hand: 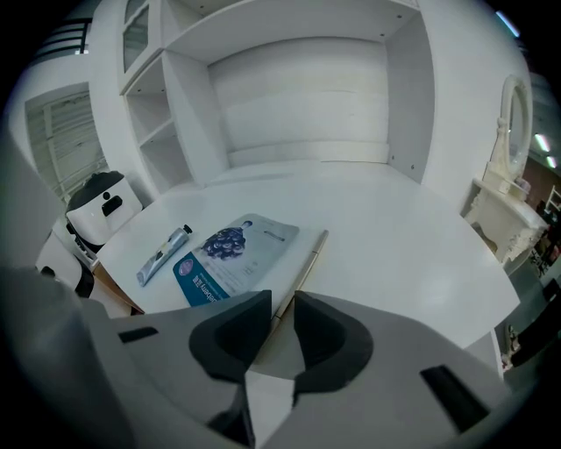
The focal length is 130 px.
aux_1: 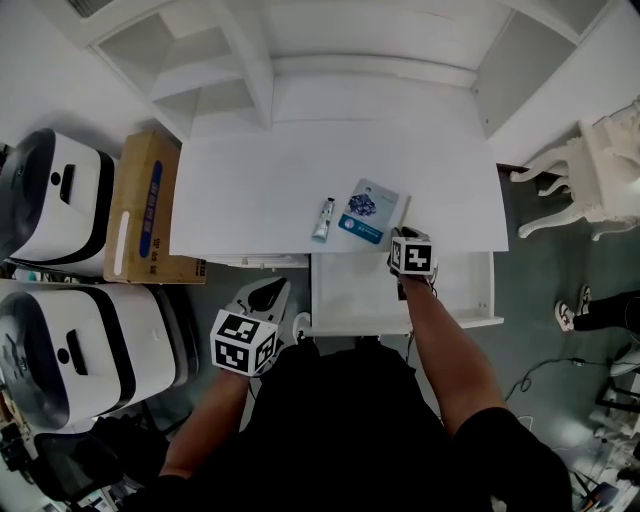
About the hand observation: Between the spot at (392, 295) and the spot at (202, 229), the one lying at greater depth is the spot at (202, 229).
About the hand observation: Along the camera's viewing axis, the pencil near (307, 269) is 130 millimetres out.
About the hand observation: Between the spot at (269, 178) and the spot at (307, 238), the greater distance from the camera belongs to the spot at (269, 178).
